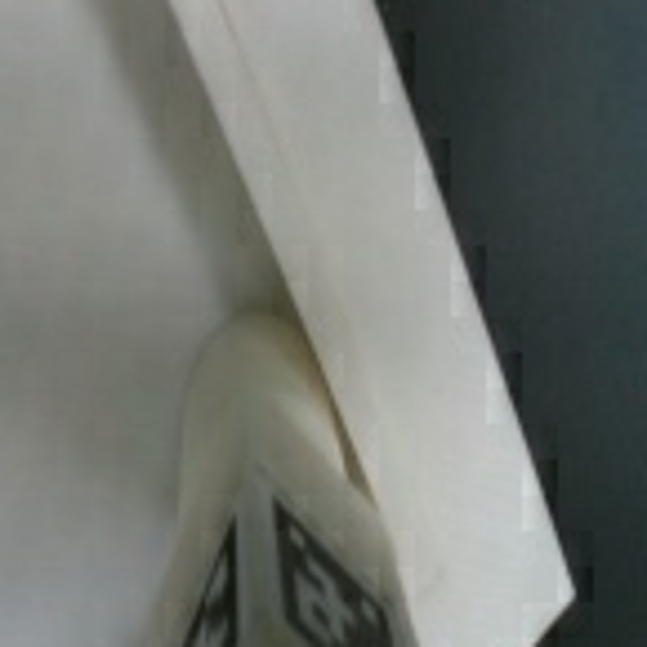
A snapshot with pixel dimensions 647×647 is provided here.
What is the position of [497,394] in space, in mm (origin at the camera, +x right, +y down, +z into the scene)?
(32, 8, 133)

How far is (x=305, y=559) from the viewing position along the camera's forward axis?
0.095 metres

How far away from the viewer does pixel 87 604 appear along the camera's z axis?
0.160m

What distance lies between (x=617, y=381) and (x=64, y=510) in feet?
0.422

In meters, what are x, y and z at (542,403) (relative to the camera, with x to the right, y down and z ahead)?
(0.051, 0.011, 0.168)

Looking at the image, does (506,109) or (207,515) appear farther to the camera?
(506,109)

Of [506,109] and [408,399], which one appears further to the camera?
[506,109]

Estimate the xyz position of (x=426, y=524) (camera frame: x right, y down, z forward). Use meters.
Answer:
(0.020, 0.022, 0.136)

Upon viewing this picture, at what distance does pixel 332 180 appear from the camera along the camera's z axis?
0.121 meters

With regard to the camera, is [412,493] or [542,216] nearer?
[412,493]

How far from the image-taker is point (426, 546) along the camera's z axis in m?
0.137

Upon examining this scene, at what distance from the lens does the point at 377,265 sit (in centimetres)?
12.5

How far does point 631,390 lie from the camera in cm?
17.0

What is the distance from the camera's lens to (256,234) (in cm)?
14.9

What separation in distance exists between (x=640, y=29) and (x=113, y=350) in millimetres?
118

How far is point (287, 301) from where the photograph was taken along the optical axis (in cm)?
15.2

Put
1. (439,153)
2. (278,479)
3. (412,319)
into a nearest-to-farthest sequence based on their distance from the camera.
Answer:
(278,479) < (412,319) < (439,153)

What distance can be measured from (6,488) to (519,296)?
0.384ft

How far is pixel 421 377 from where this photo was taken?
0.426 feet

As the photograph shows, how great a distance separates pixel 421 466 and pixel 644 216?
6.6 cm

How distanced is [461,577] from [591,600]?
58 millimetres

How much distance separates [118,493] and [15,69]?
5.5 centimetres

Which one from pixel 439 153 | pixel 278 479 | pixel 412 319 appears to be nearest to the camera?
pixel 278 479
